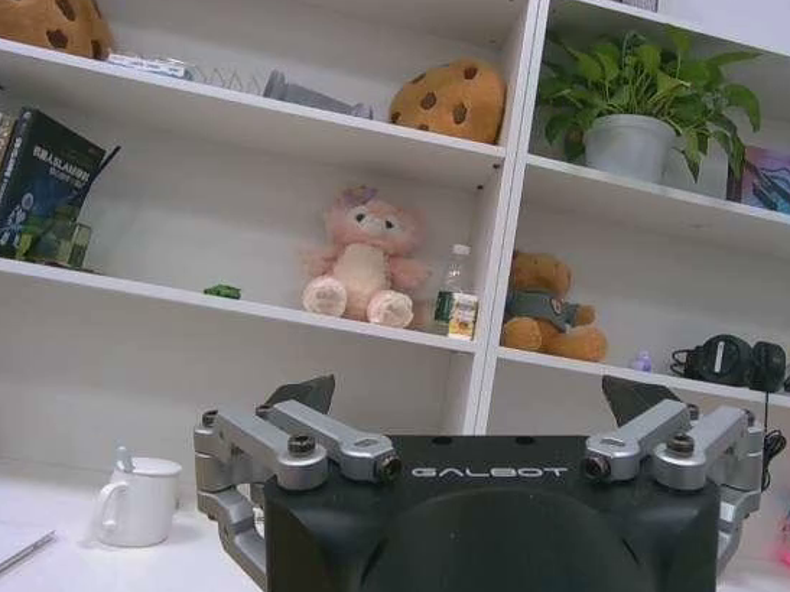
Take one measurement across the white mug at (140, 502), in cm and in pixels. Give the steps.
Actual size ≈ 10.1 cm
Edge pixels: (100, 492), (175, 511)
Apparent size = sqrt((175 - 100)^2 + (511 - 492)^2) = 77 px
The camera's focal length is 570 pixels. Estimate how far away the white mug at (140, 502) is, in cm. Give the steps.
Depth = focal length * actual size / apparent size = 570 * 10.1 / 77 = 74.8 cm
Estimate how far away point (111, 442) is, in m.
1.049
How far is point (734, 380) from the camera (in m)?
1.043
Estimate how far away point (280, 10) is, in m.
1.218
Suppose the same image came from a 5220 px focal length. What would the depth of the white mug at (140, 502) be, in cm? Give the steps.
Depth = focal length * actual size / apparent size = 5220 * 10.1 / 77 = 684.7 cm
